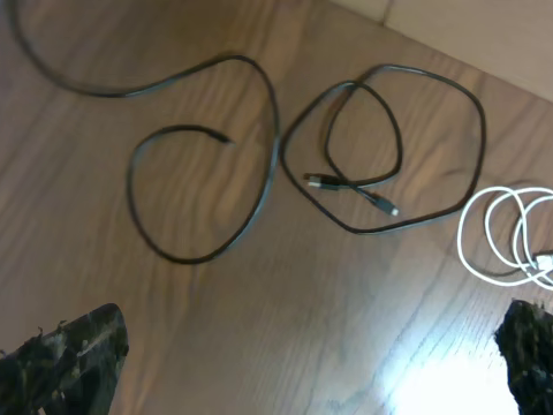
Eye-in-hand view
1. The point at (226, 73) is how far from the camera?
42.3 cm
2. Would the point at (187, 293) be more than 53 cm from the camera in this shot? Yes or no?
No
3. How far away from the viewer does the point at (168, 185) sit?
42.6 cm
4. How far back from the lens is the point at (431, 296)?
39.1 cm
